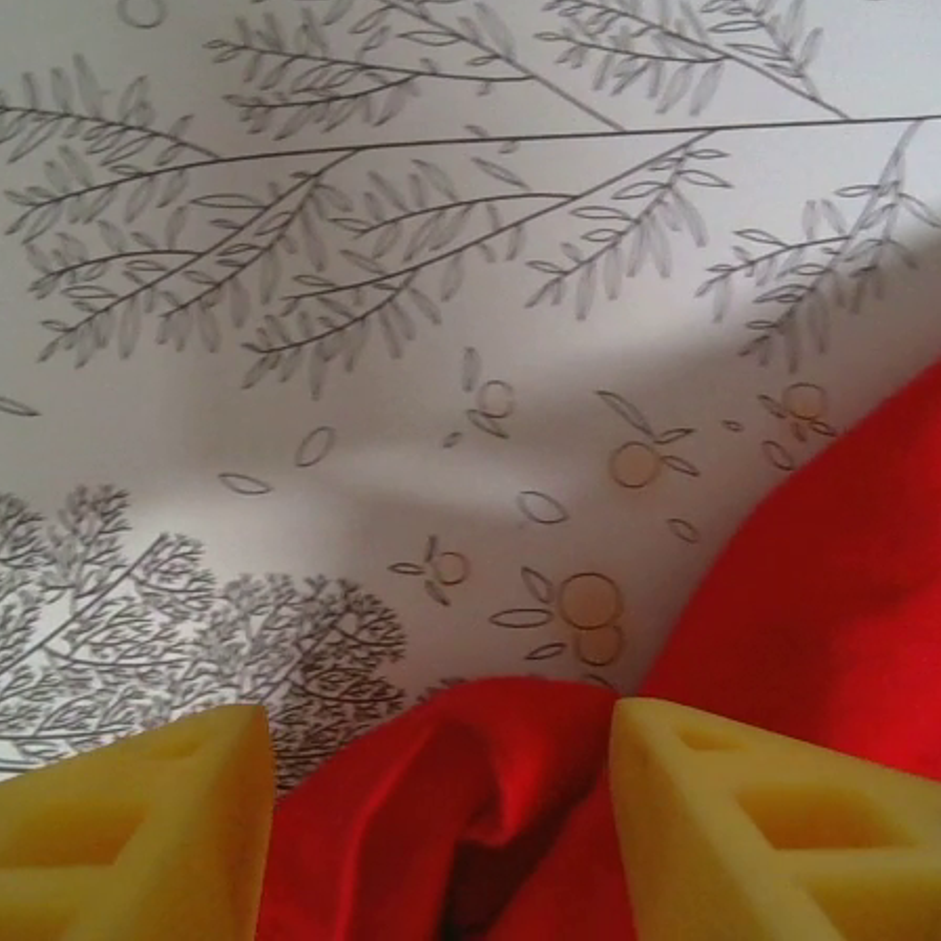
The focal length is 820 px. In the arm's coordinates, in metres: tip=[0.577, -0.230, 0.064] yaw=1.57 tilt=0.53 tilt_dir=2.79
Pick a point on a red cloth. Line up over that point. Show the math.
Red cloth: at (893, 616)
Where the gripper would land: (394, 662)
Gap right in the picture ≈ 0.074 m
Gap up in the picture ≈ 0.007 m
Picture right, in the arm's axes = (cos(yaw), sin(yaw)) = (cos(1.57), sin(1.57)) = (0.001, 1.000)
Picture up, in the arm's axes = (-sin(yaw), cos(yaw)) = (-1.000, 0.001)
Move = gap right · picture right + gap up · picture up = 0.074 · (0.001, 1.000) + 0.007 · (-1.000, 0.001) = (-0.007, 0.074) m
New position = tip + move = (0.577, -0.230) + (-0.007, 0.074) = (0.570, -0.156) m
Length of the move = √((-0.007)² + 0.074²) = 0.074 m
Lined up already (within 0.02 m)? 0.074 ≥ 0.02, so no
